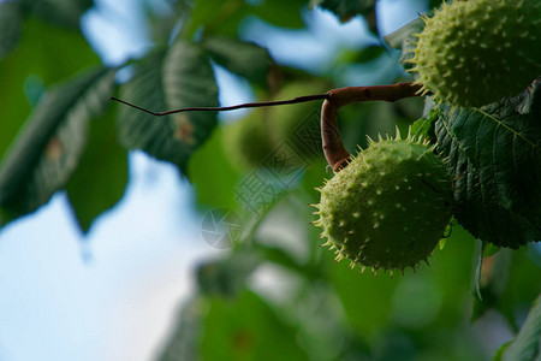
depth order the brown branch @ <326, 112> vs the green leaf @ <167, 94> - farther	the green leaf
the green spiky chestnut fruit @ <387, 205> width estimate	5.1cm
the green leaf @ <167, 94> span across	5.4cm
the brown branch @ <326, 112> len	11.4cm
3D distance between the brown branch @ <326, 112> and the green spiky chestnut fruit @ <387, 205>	4.3cm
